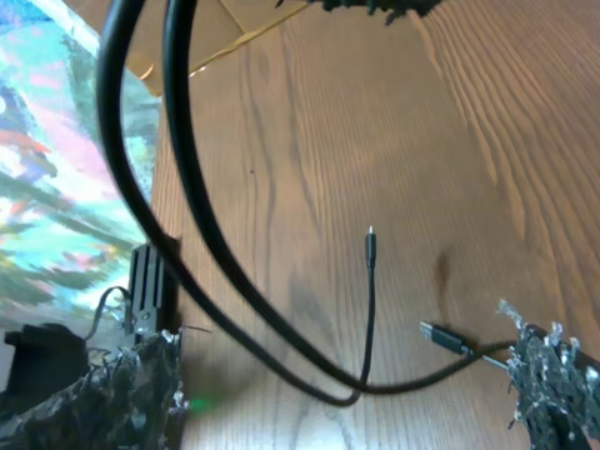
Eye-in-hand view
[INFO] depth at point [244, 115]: 61.6 cm.
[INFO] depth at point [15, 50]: 71.1 cm.
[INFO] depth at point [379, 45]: 53.4 cm.
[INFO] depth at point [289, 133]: 54.4 cm.
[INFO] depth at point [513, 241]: 33.2 cm.
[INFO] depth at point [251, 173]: 54.7 cm.
